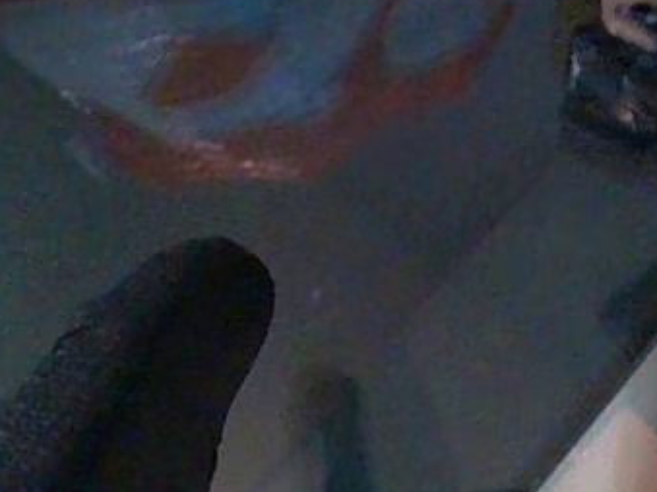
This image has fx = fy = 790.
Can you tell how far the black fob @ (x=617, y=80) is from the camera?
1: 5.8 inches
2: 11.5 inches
1: 5.8 inches

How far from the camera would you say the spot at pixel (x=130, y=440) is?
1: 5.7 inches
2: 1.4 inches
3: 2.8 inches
3: 2.8 inches

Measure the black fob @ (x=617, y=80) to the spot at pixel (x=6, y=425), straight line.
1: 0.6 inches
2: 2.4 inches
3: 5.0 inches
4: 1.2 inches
3: 5.0 inches

